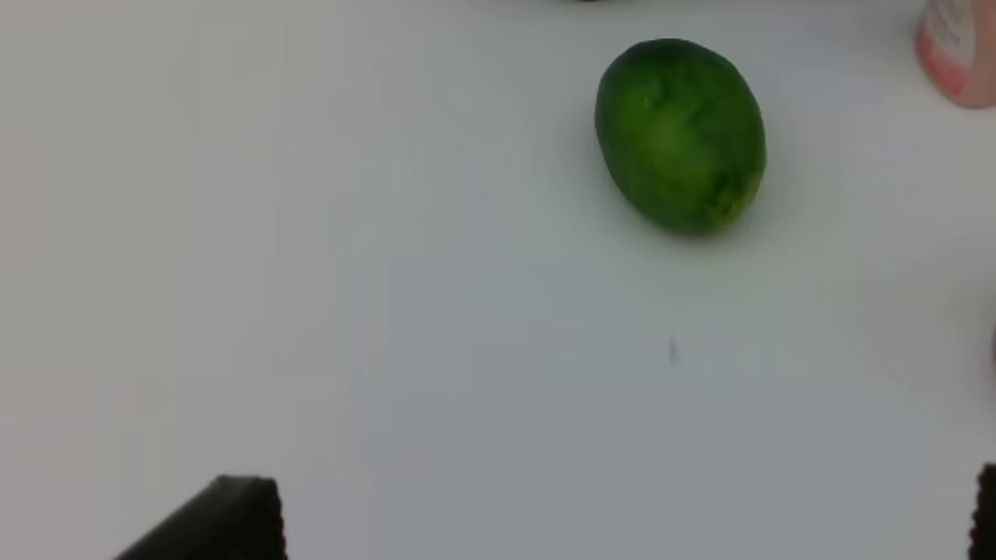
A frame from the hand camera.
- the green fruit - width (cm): 6.7
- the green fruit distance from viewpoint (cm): 42.1
